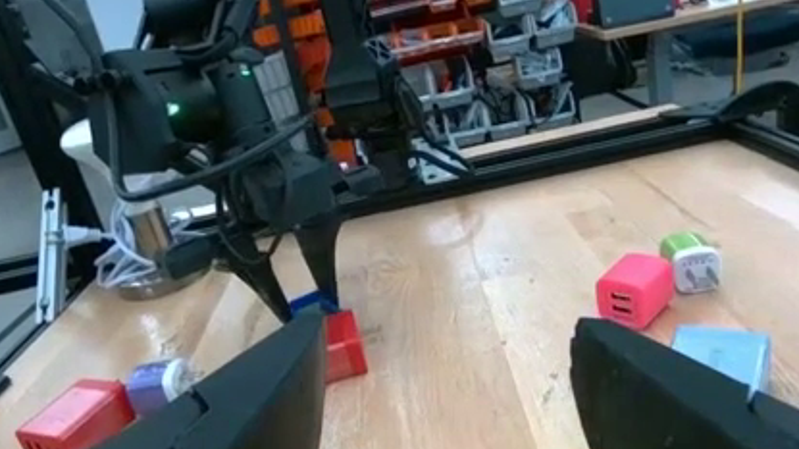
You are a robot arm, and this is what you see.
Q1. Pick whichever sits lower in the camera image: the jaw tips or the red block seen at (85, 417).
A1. The red block seen at (85, 417)

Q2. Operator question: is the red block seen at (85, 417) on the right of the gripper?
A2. No

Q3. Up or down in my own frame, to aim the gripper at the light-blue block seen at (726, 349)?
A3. Down

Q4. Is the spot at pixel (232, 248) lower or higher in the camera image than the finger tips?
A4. Higher

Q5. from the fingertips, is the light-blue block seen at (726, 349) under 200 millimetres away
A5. No

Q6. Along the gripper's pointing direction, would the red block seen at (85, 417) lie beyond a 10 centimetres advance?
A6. Yes

